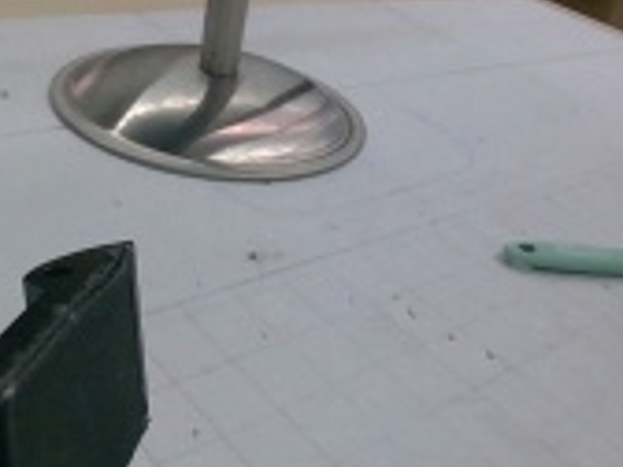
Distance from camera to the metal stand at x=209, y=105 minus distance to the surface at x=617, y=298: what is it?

0.059 m

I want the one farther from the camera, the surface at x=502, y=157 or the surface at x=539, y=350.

the surface at x=502, y=157

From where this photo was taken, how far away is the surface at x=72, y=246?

0.271 m

